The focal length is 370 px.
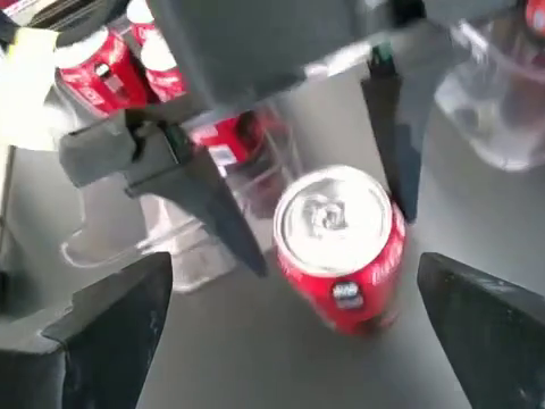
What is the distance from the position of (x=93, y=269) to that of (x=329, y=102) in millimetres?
287

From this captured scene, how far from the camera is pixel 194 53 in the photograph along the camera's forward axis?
0.303ft

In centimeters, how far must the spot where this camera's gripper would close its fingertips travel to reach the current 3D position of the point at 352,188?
7.2

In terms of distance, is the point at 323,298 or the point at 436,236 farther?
the point at 436,236

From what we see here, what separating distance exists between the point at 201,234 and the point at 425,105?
23.5 cm

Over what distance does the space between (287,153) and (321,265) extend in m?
0.210

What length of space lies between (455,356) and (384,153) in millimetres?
97

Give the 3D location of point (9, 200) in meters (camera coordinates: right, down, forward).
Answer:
(-0.333, -0.005, 0.455)

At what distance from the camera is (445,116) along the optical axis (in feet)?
1.052

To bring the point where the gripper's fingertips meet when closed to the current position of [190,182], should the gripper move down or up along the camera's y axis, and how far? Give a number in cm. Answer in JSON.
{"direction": "up", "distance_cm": 2.9}

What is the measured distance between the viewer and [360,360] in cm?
25.0

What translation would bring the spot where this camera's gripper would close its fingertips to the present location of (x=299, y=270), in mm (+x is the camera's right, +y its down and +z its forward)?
(4, 9, 51)

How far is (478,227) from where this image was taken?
26.9 centimetres

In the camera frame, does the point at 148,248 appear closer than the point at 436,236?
No

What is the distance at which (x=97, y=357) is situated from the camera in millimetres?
65

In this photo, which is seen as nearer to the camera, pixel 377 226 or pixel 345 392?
pixel 377 226

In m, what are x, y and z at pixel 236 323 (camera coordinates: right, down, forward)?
(-0.028, 0.093, 0.289)

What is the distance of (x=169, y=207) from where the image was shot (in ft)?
1.200

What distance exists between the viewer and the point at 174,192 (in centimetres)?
15.8

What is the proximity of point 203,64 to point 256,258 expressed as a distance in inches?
4.26

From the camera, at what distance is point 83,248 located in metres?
0.377

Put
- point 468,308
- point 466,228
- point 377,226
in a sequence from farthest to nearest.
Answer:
point 466,228 > point 377,226 > point 468,308

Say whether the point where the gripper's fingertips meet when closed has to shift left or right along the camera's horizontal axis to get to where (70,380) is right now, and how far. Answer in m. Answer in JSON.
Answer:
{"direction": "left", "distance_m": 0.040}

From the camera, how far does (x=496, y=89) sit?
317 millimetres

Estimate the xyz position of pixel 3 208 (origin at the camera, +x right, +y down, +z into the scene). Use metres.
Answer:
(-0.338, 0.005, 0.451)

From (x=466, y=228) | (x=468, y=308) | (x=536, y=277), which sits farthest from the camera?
(x=466, y=228)
